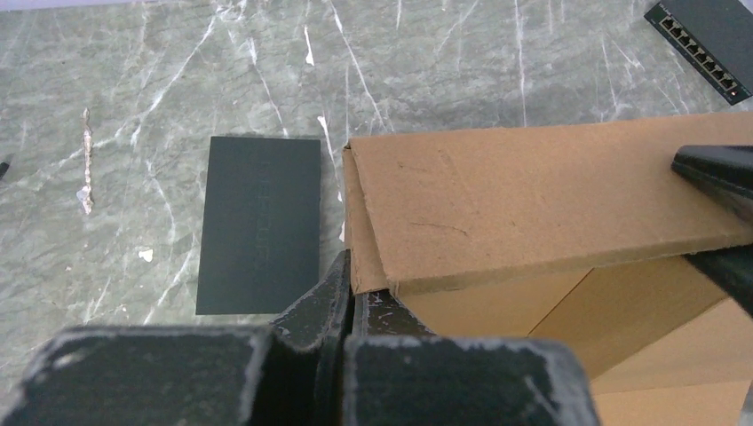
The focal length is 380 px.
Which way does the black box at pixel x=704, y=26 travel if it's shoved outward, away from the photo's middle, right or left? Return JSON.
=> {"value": "right"}
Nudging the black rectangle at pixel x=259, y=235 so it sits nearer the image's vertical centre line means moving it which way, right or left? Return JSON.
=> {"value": "right"}
